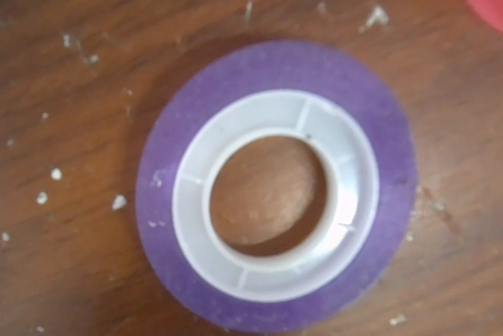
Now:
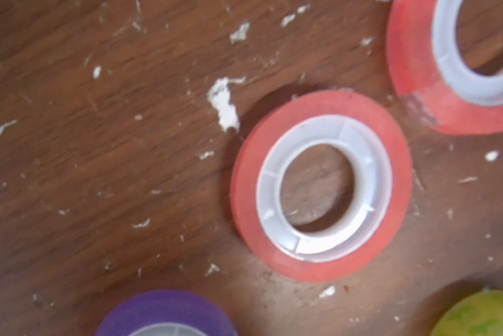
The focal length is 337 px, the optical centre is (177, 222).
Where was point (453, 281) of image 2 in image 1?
out of view
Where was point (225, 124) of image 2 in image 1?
out of view
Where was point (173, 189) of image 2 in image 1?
out of view
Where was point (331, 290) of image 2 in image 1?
out of view
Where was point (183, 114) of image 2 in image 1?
out of view
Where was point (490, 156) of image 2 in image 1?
out of view
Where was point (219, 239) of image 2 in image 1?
out of view
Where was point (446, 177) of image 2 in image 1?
out of view
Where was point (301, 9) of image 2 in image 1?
out of view
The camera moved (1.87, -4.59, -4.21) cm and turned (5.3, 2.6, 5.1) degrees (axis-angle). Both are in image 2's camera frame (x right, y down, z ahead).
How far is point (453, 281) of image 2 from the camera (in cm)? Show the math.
In image 1: out of view, so can't triangulate
Estimated depth ≈ 11.6 cm
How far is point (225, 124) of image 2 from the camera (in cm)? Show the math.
In image 1: out of view, so can't triangulate
Estimated depth ≈ 10.0 cm
